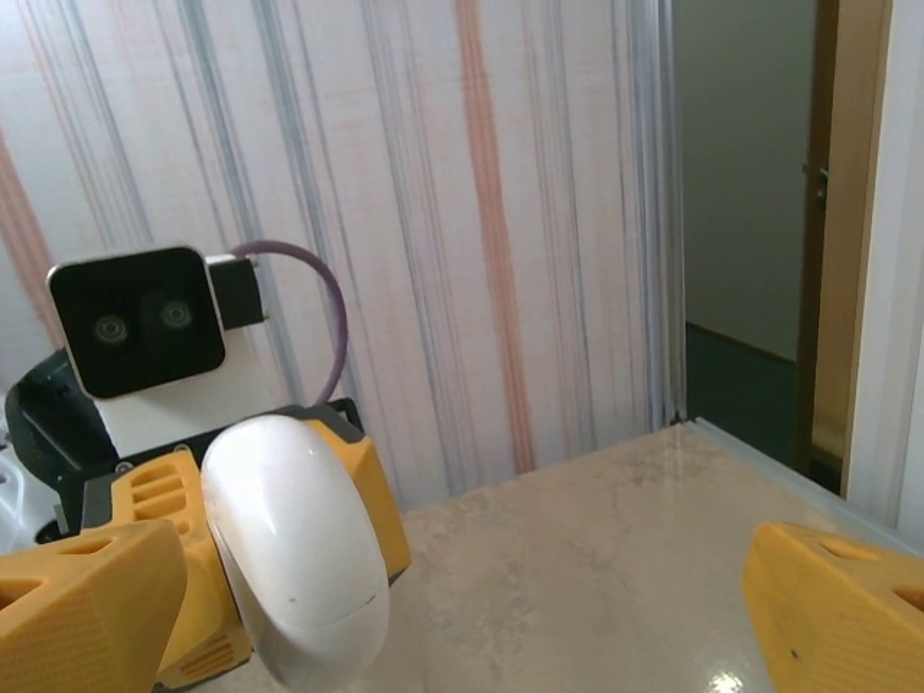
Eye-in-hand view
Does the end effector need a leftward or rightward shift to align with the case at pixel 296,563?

Left

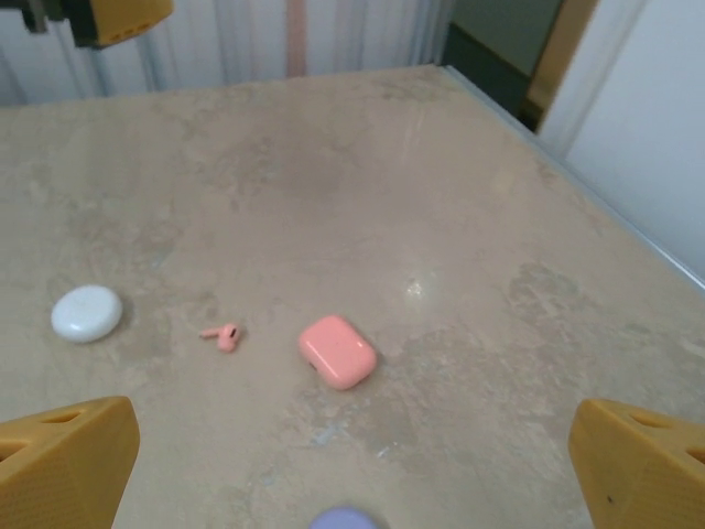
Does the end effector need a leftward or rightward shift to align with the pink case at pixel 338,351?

Left

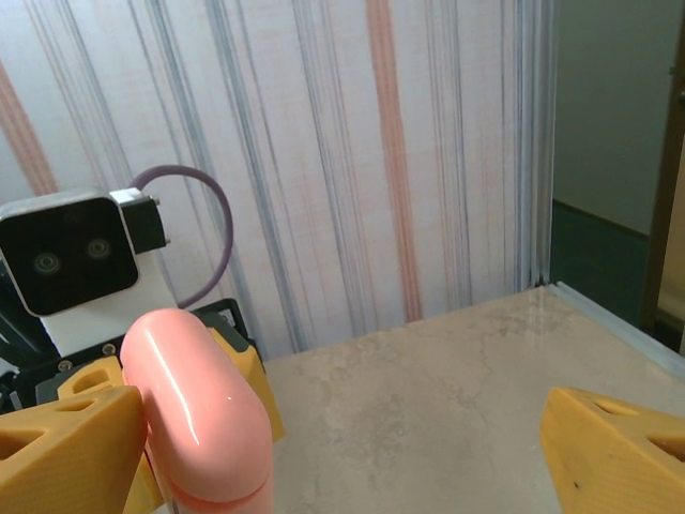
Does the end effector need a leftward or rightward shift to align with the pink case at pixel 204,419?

Left

